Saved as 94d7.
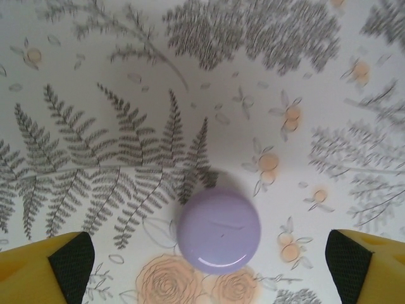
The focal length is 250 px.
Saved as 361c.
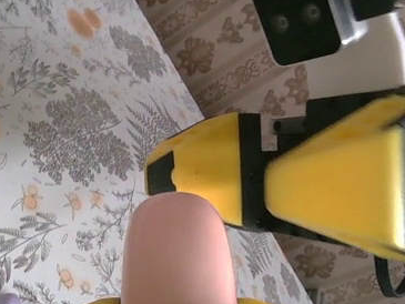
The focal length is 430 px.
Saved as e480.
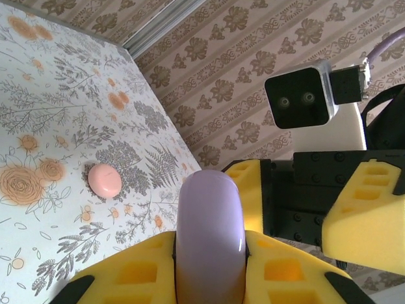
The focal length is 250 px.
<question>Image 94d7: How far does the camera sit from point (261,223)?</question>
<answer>Looking through the camera, point (261,223) is about 0.159 m away.</answer>
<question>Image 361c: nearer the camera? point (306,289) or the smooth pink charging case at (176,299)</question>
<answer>Between the smooth pink charging case at (176,299) and point (306,289), the nearer to the camera turns out to be the smooth pink charging case at (176,299).</answer>
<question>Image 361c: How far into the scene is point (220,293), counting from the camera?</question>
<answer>Along the camera's viewing axis, point (220,293) is 0.072 m out.</answer>
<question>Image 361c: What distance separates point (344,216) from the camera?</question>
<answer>From the lens, point (344,216) is about 0.127 m away.</answer>
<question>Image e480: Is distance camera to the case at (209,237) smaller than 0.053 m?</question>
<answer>No</answer>
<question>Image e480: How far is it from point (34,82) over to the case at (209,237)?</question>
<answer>Taking depth into account, point (34,82) and the case at (209,237) are 0.379 m apart.</answer>
